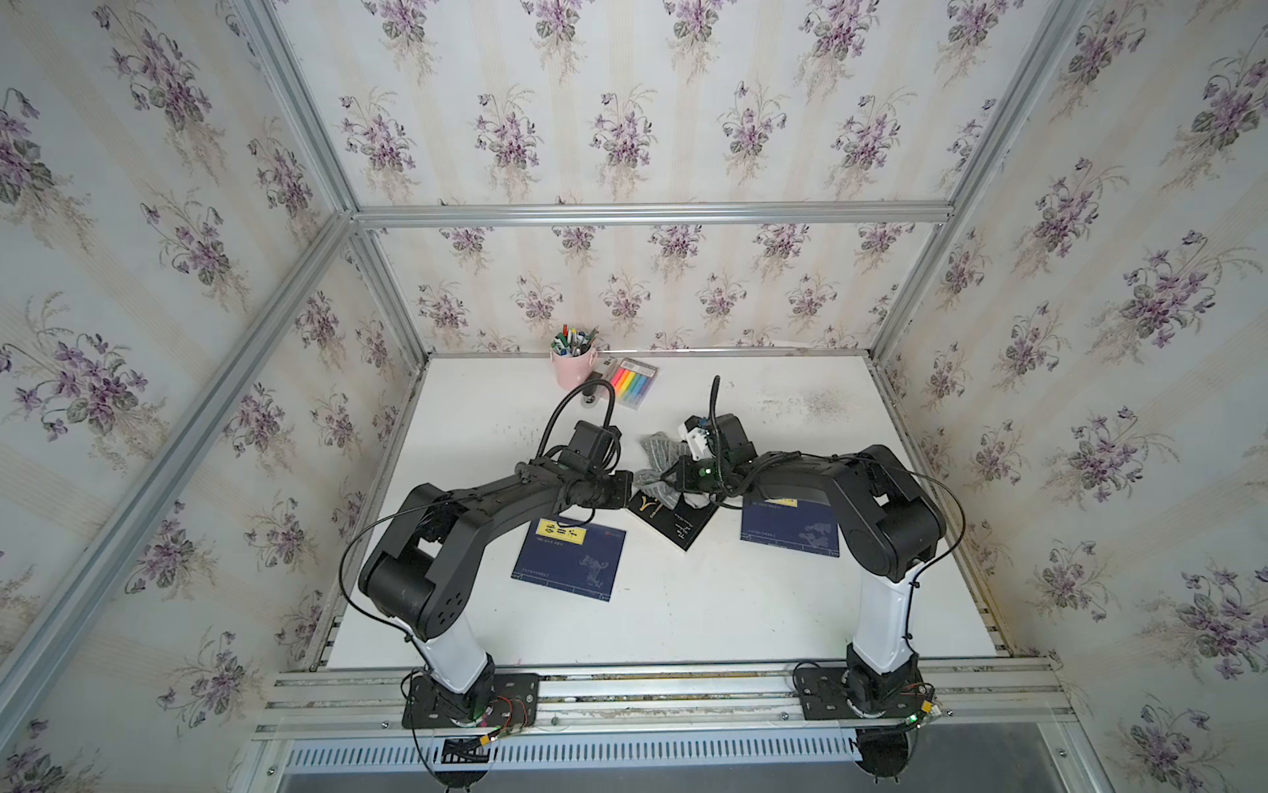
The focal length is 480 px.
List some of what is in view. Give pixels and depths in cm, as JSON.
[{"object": "aluminium mounting rail", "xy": [969, 698], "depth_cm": 75.8}, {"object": "pens in cup", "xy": [571, 342], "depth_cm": 112.7}]
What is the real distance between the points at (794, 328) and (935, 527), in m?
0.79
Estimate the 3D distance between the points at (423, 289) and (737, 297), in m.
0.75
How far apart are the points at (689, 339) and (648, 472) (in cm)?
42.9
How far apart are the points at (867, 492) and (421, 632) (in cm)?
51.5
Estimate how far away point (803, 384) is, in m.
1.17
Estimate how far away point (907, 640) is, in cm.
62.8
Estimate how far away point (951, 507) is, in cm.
102.2
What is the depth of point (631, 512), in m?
0.94
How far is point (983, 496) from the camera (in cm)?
93.7
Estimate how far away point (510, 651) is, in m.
0.85
